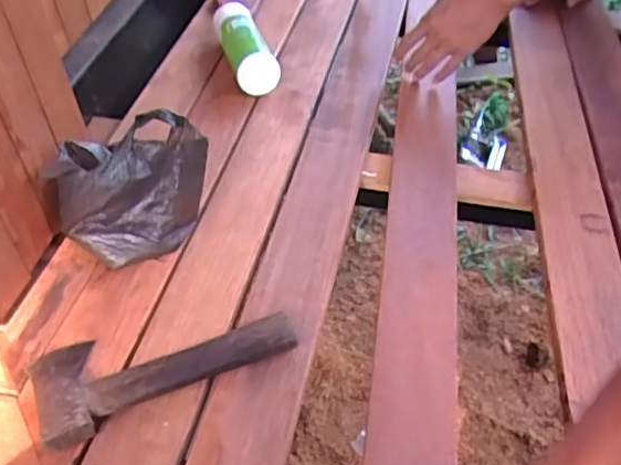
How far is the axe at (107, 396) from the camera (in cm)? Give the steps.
Edges: (39, 428), (288, 316)
True size ≈ 28.5 cm
Size in the image = √((288 - 39)² + (428 - 316)²) = 273 px
Focal length ≈ 630 px
Distance from the camera = focal length · true size / size in the image = 630 · 28.5 / 273 = 65.8 cm
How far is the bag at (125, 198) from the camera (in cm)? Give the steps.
Edges: (58, 215), (206, 164)
True size ≈ 18.5 cm
Size in the image = √((206 - 58)² + (215 - 164)²) = 157 px
Distance from the camera = focal length · true size / size in the image = 630 · 18.5 / 157 = 74.2 cm
